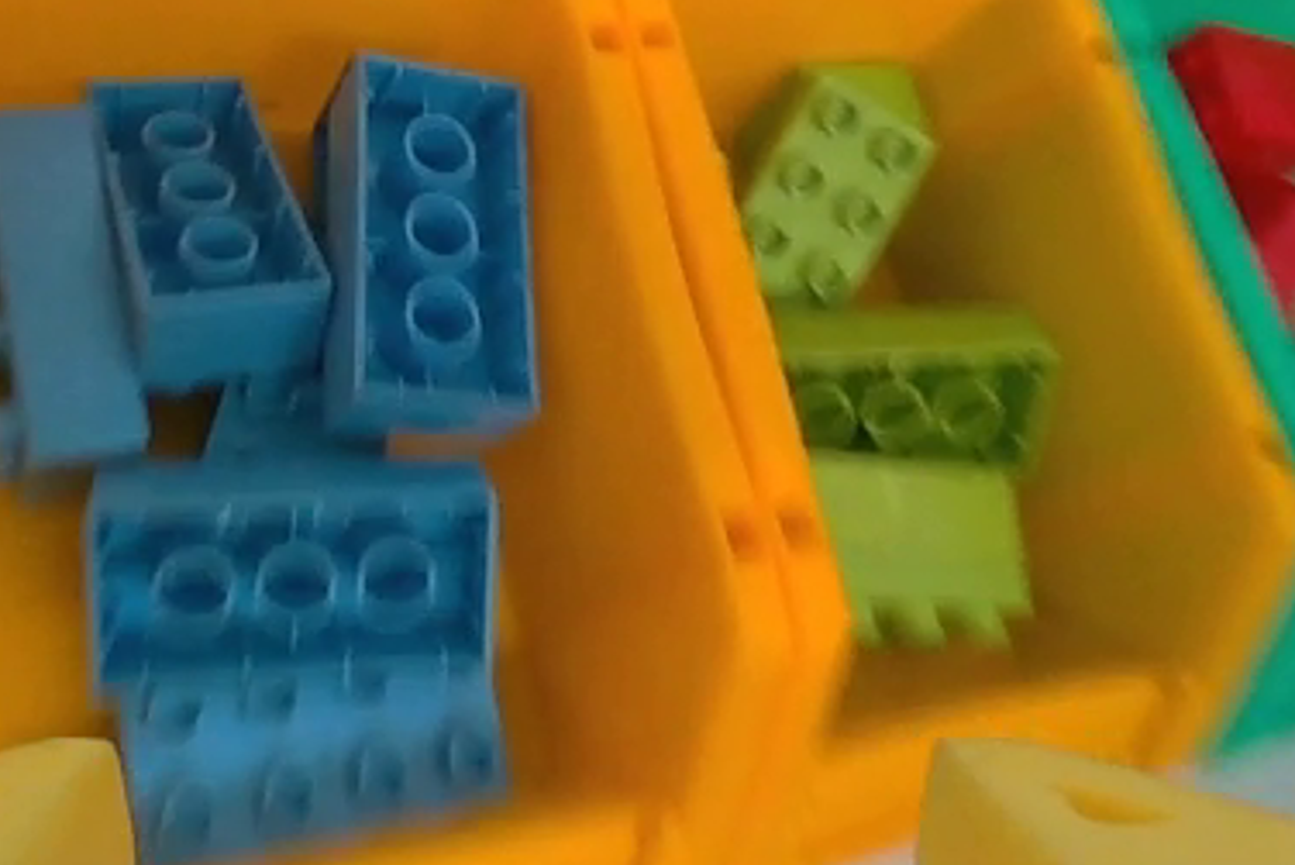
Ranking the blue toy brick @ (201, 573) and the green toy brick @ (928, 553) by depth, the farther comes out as the green toy brick.
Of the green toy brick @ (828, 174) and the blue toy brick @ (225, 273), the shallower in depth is the blue toy brick.
